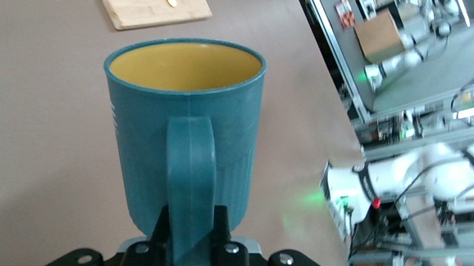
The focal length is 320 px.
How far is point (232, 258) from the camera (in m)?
0.111
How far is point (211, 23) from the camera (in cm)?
83.7
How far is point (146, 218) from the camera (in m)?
0.160
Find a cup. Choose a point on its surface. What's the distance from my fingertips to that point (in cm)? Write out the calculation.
Where the fingertips would meet: pixel (194, 224), depth ≈ 16.4 cm
Cup: pixel (184, 96), depth ≈ 12.4 cm
Ahead = object depth - fingertip depth = 12.4 - 16.4 = -4.0 cm
Right of the fingertips ≈ -0.1 cm
Down from the fingertips ≈ -6.5 cm
Distance = sqrt(ahead^2 + right^2 + down^2) = sqrt((-4.0)^2 + (-0.1)^2 + (-6.5)^2) = 7.6 cm
